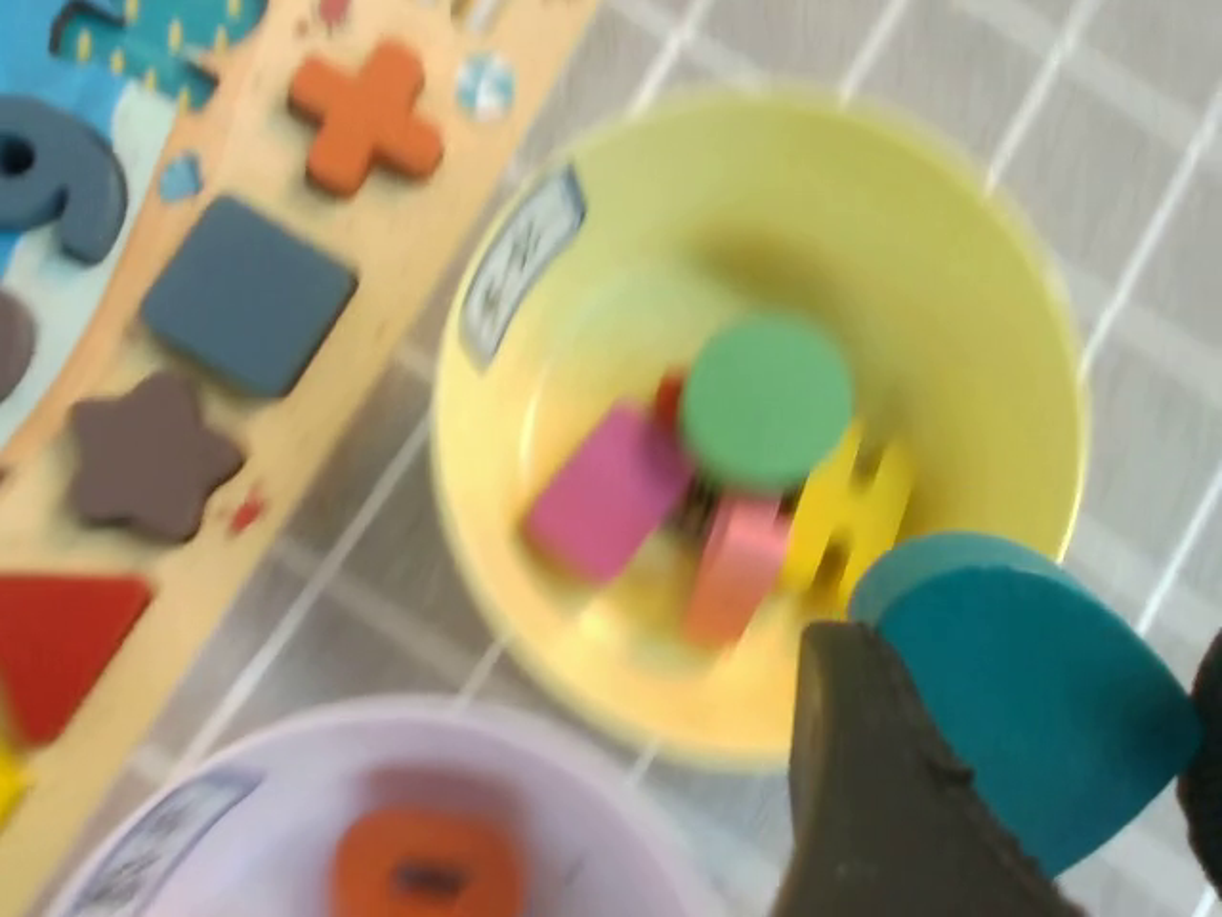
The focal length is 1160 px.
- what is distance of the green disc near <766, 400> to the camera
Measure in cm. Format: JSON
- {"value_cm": 23.9}
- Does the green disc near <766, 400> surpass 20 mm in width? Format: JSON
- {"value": true}
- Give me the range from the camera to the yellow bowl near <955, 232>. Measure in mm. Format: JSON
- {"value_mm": 240}
